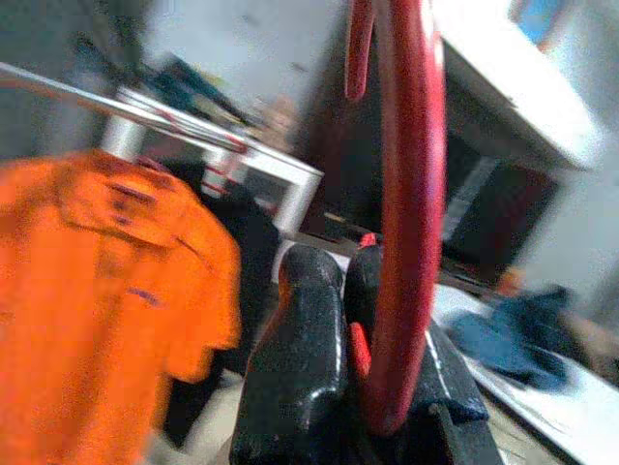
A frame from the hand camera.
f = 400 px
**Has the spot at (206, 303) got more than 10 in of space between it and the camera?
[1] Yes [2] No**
[1]

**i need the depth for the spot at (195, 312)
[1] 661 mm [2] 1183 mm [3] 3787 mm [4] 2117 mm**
[1]

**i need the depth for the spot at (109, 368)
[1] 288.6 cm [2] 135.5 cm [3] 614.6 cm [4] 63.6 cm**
[4]

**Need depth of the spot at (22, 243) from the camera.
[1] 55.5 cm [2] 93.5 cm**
[1]

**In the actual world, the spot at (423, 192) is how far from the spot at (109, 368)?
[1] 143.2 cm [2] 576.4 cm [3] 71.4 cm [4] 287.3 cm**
[3]

